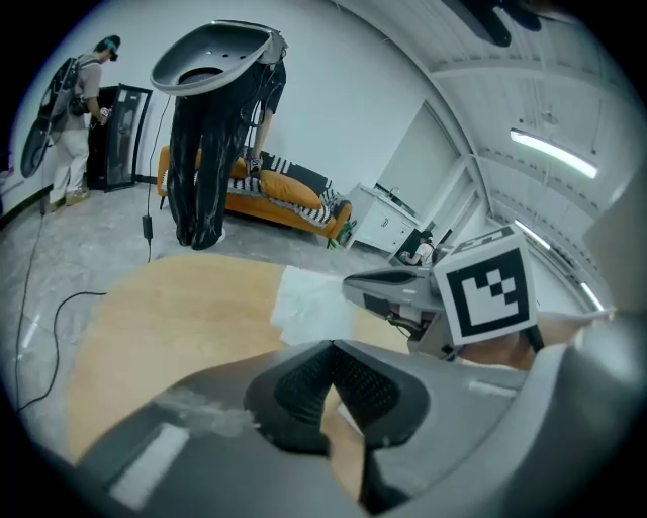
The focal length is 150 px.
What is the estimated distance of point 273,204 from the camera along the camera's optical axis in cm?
113.2

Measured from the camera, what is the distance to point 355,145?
1.534 m

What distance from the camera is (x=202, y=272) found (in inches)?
9.60

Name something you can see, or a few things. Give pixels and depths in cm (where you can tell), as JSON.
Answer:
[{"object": "cloth", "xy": [308, 305]}, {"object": "orange sofa", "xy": [265, 209], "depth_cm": 114.9}]

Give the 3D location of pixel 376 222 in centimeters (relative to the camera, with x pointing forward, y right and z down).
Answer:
(180.3, 59.7, -51.2)

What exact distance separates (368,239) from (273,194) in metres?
1.322

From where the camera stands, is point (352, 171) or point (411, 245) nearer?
point (352, 171)

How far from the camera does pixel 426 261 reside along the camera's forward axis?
1748 millimetres

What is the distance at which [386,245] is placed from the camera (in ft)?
6.998

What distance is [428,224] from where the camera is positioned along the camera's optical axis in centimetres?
271.4

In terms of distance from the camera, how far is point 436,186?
2384mm

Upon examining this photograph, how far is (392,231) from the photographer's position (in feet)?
6.511

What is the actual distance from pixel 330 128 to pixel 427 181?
77.73 inches

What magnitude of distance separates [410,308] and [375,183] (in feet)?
7.735

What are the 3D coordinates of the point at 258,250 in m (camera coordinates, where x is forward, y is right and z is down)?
(1.078, -0.525, -0.097)

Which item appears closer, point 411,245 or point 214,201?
point 214,201

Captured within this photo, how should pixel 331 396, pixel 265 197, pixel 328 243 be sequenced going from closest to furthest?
pixel 331 396
pixel 265 197
pixel 328 243

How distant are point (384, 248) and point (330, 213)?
1.141 meters
